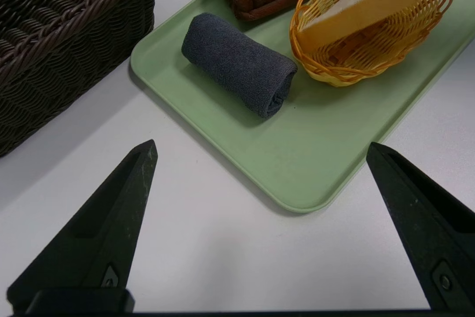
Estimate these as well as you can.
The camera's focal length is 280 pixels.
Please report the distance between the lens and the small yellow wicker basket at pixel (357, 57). 0.293 meters
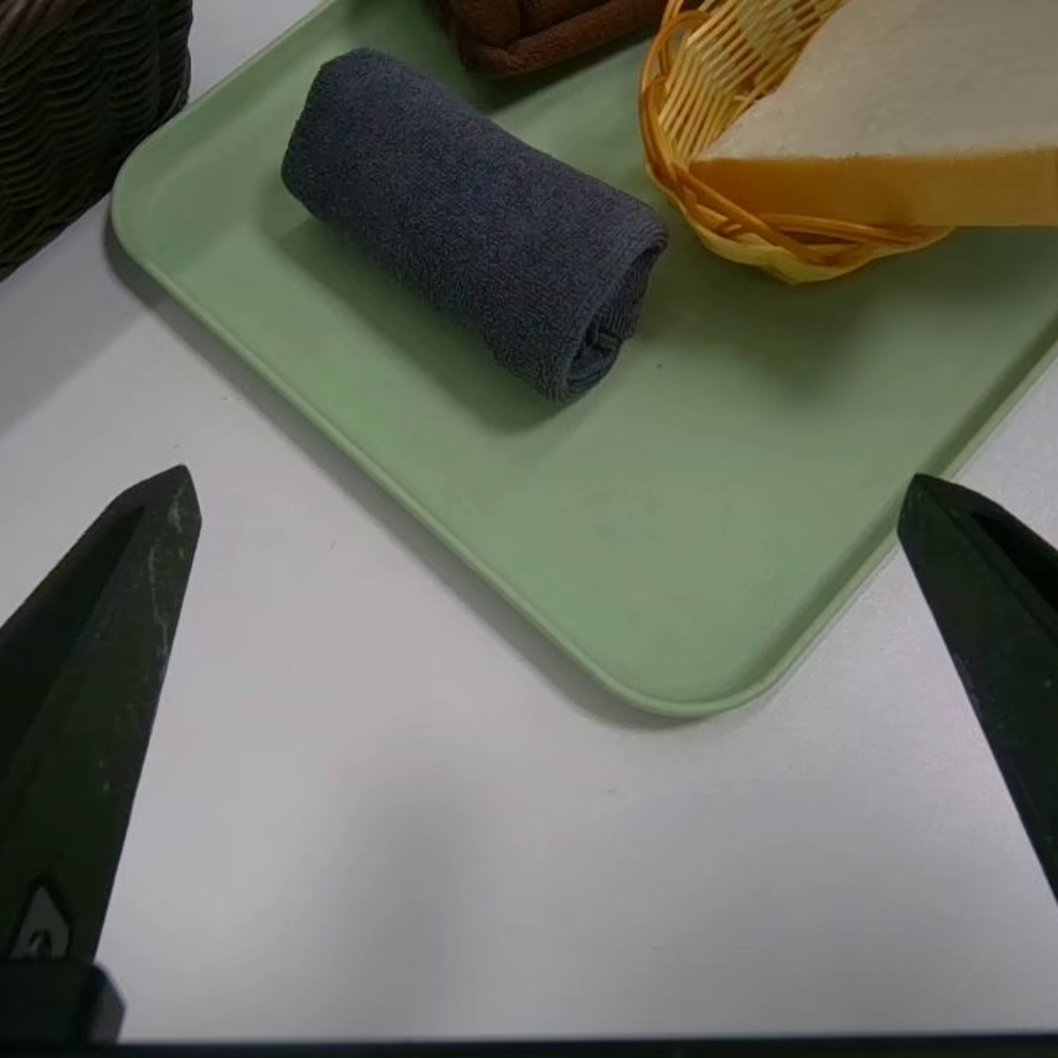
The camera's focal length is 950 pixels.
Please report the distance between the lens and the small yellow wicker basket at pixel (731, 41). 0.281 meters
